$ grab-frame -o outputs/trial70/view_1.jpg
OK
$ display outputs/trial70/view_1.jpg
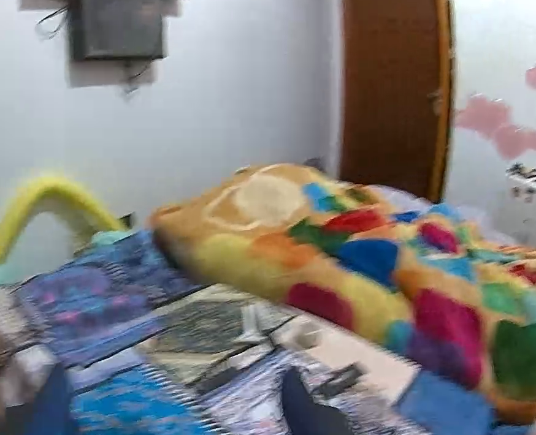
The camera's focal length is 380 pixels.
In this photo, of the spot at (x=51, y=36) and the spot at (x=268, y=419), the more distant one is the spot at (x=51, y=36).
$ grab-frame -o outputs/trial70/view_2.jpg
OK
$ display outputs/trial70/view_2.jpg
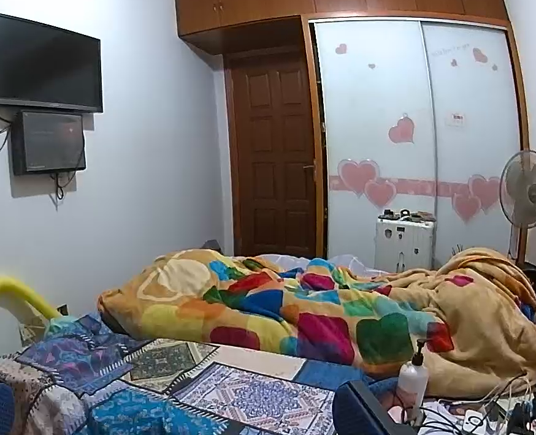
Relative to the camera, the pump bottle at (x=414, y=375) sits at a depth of 72.7cm.
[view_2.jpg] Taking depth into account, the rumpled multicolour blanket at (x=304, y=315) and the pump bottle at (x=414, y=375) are 33.7cm apart.
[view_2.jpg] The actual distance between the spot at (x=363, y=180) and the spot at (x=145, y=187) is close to 143.8cm.
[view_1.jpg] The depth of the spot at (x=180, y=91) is 165.8cm.
